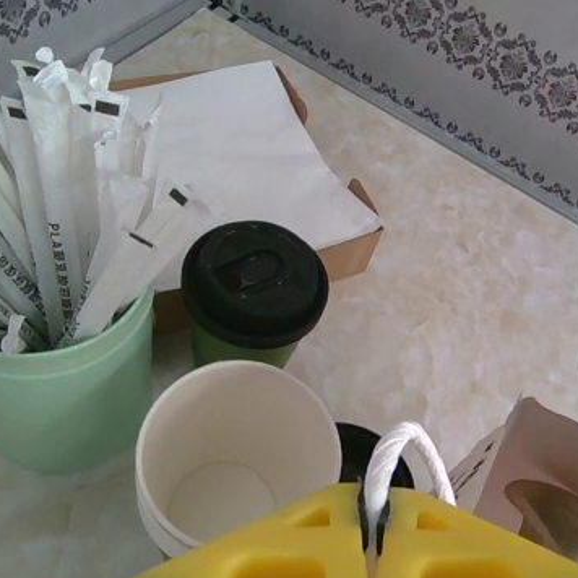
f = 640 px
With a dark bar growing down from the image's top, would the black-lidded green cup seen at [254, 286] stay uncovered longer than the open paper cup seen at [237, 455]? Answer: no
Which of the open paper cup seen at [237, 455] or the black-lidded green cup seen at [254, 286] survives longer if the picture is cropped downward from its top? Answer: the open paper cup
